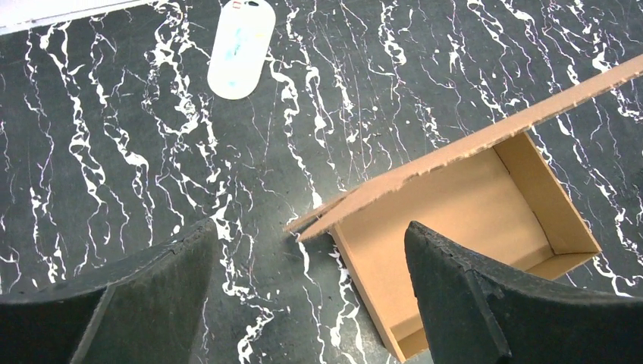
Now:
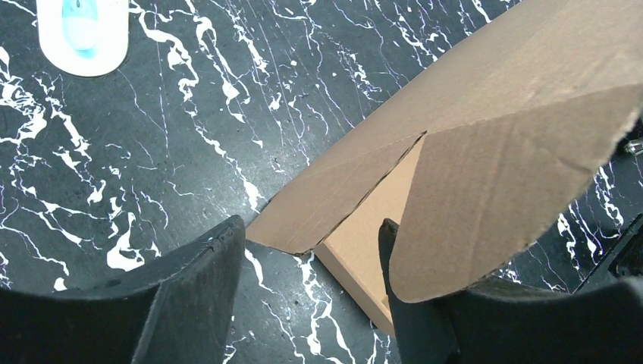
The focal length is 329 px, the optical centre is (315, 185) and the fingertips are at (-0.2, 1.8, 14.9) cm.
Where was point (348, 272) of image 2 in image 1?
[366, 291]
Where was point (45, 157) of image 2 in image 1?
[191, 146]
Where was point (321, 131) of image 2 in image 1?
[385, 166]
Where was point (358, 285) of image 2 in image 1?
[372, 305]
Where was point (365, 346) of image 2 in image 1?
[378, 357]
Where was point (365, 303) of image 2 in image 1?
[378, 324]
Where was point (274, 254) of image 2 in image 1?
[322, 253]
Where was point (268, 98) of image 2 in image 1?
[347, 132]
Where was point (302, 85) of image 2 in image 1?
[377, 126]
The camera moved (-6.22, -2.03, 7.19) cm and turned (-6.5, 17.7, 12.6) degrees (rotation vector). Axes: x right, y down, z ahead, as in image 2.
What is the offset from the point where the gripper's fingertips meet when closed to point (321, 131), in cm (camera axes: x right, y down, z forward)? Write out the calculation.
Match in image 1: (385, 166)
Lens distortion: small
Without the rotation = (385, 166) rotated by (6.5, -17.7, -12.6) degrees = (273, 125)
Disparity in x = 273 - 321 = -48 px
Pixels from centre = 273 - 315 = -42 px
Depth = (focal length * move right - pixels from centre * move ahead) / disparity = (329 * (-6.22) - (-42) * 7.19) / (-48) = (-2046.38 - (-301.98)) / (-48) = -1744.4 / (-48) = 36.3 cm
Right of the camera = (x - centre x) * depth / focal length = (321 - 315) * 36.3 / 329 = 0.7 cm
Down from the camera = (y - centre y) * depth / focal length = (131 - 185) * 36.3 / 329 = -6.0 cm
From the fingertips = (right, down, depth) - fingertips = (0.7, -6.0, 36.3) - (-0.2, 1.8, 14.9) = (0.9, -7.8, 21.4) cm
Between the fingers? no
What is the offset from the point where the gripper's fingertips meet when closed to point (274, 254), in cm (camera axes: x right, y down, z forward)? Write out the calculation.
Match in image 1: (322, 253)
Lens distortion: small
Without the rotation = (322, 253) rotated by (6.5, -17.7, -12.6) degrees = (230, 225)
Disparity in x = 230 - 274 = -44 px
Pixels from centre = 230 - 315 = -85 px
Depth = (focal length * move right - pixels from centre * move ahead) / disparity = (329 * (-6.22) - (-85) * 7.19) / (-44) = (-2046.38 - (-611.15)) / (-44) = -1435.23 / (-44) = 32.6 cm
Right of the camera = (x - centre x) * depth / focal length = (274 - 315) * 32.6 / 329 = -4.1 cm
Down from the camera = (y - centre y) * depth / focal length = (254 - 185) * 32.6 / 329 = 6.8 cm
From the fingertips = (right, down, depth) - fingertips = (-4.1, 6.8, 32.6) - (-0.2, 1.8, 14.9) = (-3.9, 5.0, 17.7) cm
Between the fingers? no
